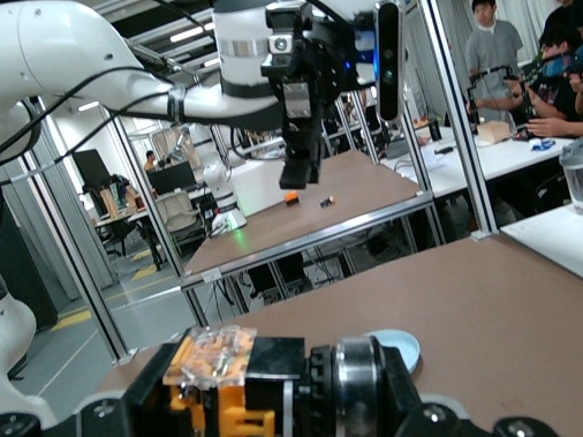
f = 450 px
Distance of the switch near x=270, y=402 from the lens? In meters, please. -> around 0.126 meters
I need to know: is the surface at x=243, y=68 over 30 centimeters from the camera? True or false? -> true
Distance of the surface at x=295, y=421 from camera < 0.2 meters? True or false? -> true
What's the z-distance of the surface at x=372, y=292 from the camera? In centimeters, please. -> around 120.4 centimeters
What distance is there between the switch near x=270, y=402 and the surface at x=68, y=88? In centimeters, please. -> around 48.5 centimeters
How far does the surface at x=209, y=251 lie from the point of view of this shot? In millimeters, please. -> around 2274 millimeters
